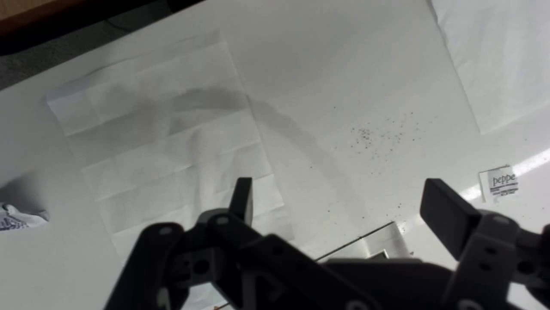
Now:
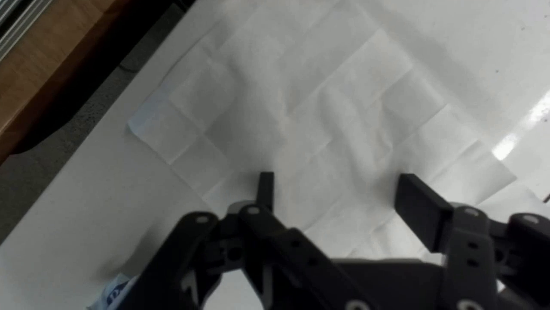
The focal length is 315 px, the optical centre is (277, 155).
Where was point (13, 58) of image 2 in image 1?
out of view
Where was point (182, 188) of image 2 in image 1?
[68, 156]
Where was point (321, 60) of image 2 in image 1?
[204, 110]
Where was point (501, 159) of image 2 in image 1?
[295, 223]
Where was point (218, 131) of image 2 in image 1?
[112, 128]
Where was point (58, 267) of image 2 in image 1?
out of view
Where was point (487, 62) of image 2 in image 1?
[308, 157]
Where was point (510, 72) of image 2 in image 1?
[320, 169]
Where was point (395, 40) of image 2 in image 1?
[257, 118]
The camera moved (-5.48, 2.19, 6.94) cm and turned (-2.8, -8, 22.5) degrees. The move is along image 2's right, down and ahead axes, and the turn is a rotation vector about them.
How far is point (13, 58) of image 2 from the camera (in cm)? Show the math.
Match in image 1: out of view, so can't triangulate
Estimated depth ≈ 26.9 cm
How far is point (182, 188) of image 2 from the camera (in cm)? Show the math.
Match in image 1: (68, 156)
Lens distortion: small
Without the rotation = (68, 156) rotated by (2.8, 8, -22.5) degrees = (138, 207)
Parallax in x = 138 − 182 = -44 px
Pixels from centre = 138 − 277 = -139 px
Depth = (focal length × move right − pixels from centre × move ahead) / parallax = (315 × (-5.48) − (-139) × 6.94) / (-44) = (-1726.2 − (-964.66)) / (-44) = -761.54 / (-44) = 17.3 cm
